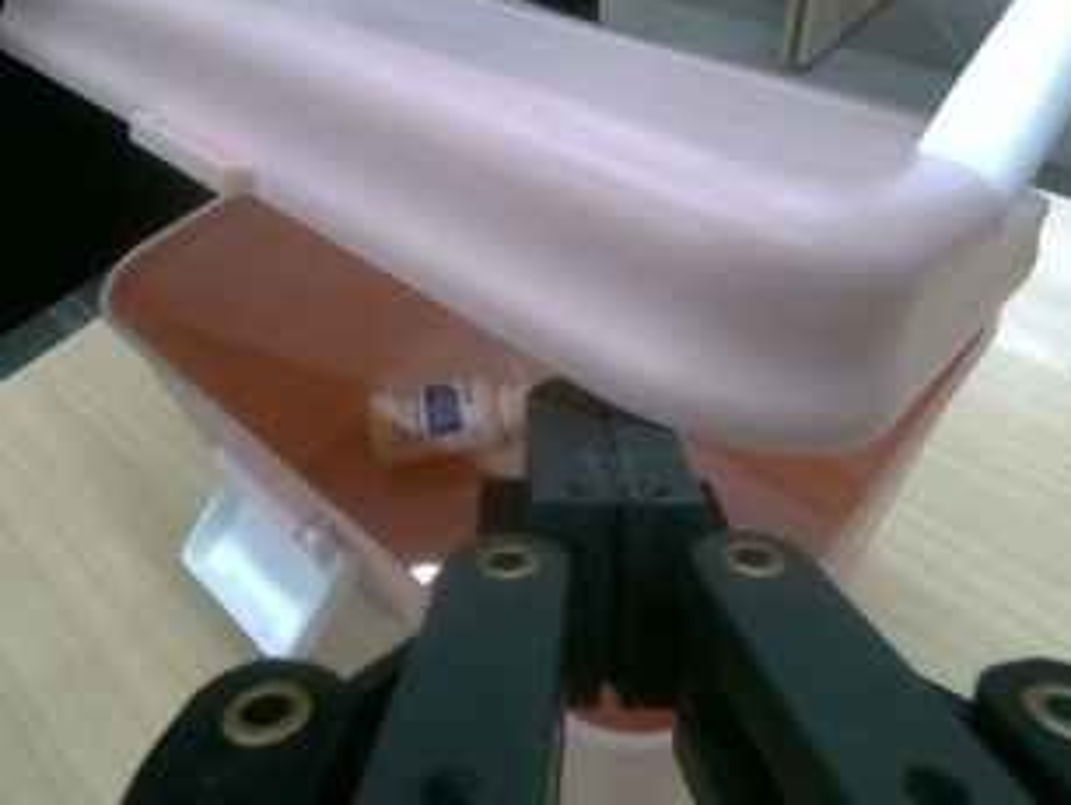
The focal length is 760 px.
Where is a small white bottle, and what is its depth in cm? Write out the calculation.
Position in the image: (442, 418)
Edge pixels: (441, 384), (452, 453)
Span in pixels = sqrt((452 - 441)^2 + (453 - 384)^2) = 70 px
Real span: about 2.9 cm
Distance = focal length * real span / span in pixels = 760 * 2.9 / 70 = 31.5 cm
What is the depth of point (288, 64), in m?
0.107
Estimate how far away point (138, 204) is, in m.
1.124
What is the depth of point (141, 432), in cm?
35.9
